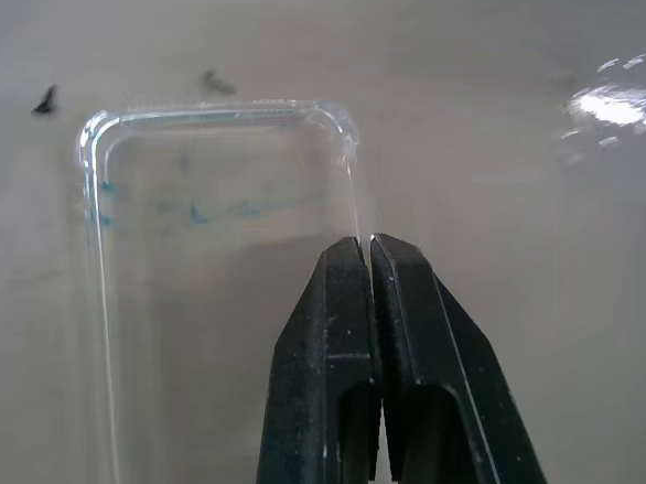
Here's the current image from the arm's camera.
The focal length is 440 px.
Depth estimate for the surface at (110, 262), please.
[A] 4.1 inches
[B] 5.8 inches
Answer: A
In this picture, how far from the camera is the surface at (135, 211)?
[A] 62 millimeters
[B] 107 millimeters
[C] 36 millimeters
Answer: B
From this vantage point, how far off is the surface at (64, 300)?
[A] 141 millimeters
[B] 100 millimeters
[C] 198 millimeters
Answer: B
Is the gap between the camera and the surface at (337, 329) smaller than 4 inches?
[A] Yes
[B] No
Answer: A
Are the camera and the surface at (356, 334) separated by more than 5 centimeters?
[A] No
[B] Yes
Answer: B
